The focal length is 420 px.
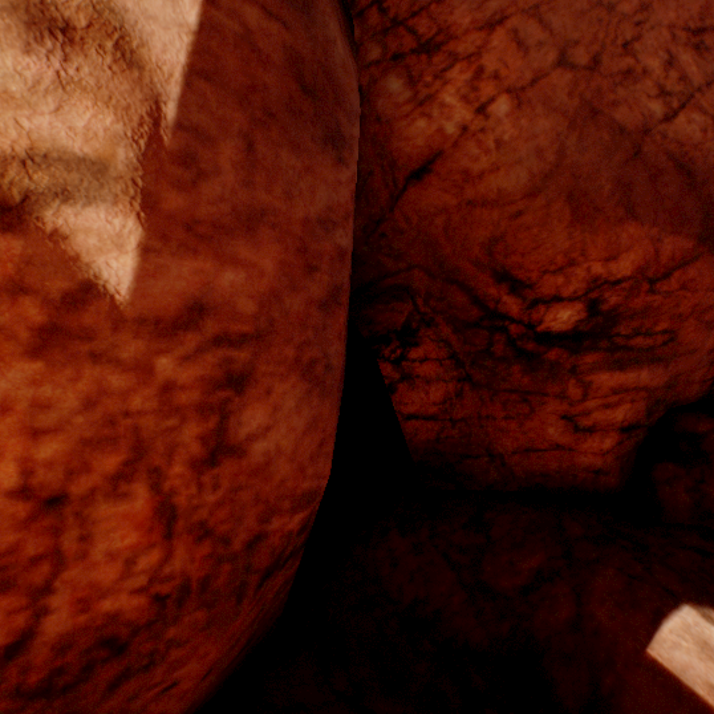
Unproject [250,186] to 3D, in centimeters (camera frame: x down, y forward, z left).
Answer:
(-119, 291, 74)

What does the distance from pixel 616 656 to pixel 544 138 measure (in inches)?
238

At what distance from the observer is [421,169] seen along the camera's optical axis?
592cm

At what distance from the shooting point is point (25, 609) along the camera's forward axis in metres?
2.50

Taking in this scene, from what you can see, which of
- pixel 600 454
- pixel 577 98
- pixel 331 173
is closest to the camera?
pixel 331 173

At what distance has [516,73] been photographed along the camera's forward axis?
5045 millimetres

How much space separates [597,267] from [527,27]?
3.15 meters

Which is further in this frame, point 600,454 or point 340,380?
point 600,454

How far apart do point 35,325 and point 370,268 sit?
17.3 ft

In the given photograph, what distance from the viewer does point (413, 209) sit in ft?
20.6

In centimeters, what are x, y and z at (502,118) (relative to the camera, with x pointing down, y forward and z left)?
(-302, 514, -184)

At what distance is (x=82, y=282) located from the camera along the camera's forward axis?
7.09 feet

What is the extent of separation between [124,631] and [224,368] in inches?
69.7

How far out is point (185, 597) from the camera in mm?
3153

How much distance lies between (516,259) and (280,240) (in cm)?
383

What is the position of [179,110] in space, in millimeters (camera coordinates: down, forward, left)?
(-1462, 2471, 1047)

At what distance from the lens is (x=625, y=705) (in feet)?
14.3

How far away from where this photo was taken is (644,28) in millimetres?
5615

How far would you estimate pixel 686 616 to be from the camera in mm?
4867

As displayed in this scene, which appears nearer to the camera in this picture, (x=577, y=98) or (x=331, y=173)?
(x=331, y=173)

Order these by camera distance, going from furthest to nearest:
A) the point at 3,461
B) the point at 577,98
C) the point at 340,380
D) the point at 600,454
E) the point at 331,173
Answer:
the point at 600,454 → the point at 577,98 → the point at 340,380 → the point at 331,173 → the point at 3,461

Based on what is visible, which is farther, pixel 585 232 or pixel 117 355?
pixel 585 232

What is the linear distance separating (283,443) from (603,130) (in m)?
5.73
